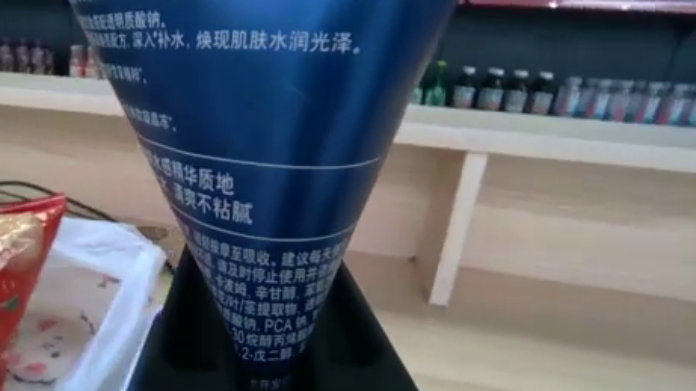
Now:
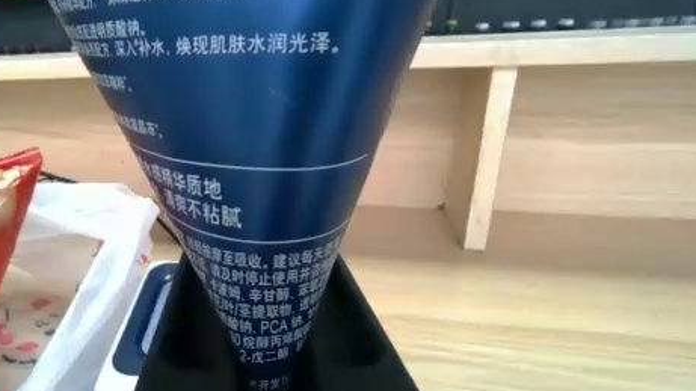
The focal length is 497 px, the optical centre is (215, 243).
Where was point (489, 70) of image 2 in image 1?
[464, 153]
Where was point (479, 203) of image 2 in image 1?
[446, 264]
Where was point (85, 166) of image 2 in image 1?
[82, 185]
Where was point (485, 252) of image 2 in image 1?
[447, 308]
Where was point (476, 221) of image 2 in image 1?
[442, 278]
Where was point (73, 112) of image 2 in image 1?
[82, 135]
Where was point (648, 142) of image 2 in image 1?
[595, 222]
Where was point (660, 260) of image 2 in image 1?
[594, 329]
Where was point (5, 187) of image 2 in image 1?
[34, 230]
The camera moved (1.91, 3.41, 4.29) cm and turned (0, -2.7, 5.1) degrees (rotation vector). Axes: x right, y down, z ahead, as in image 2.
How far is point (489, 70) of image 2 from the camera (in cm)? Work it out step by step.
Same point in image 1: (464, 153)
Lens distortion: small
Corrected for the turn = (464, 153) rotated by (0, 2.7, -5.1) degrees = (485, 127)
Shift in y = 127 − 70 = 57 px
Pixels from centre = 127 − 243 = -116 px
Depth = (focal length × move down − pixels from centre × move ahead) ÷ shift = (497 × 3.41 − (-116) × 4.29) ÷ 57 = (1694.77 − (-497.64)) ÷ 57 = 2192.41 ÷ 57 = 38.5 cm
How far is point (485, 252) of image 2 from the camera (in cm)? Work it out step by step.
Same point in image 1: (447, 308)
Lens distortion: small
Corrected for the turn = (447, 308) rotated by (0, 2.7, -5.1) degrees = (481, 287)
Shift in y = 287 − 252 = 35 px
Pixels from centre = 287 − 243 = 44 px
Depth = (focal length × move down − pixels from centre × move ahead) ÷ shift = (497 × 3.41 − 44 × 4.29) ÷ 35 = (1694.77 − 188.76) ÷ 35 = 1506.01 ÷ 35 = 43.0 cm
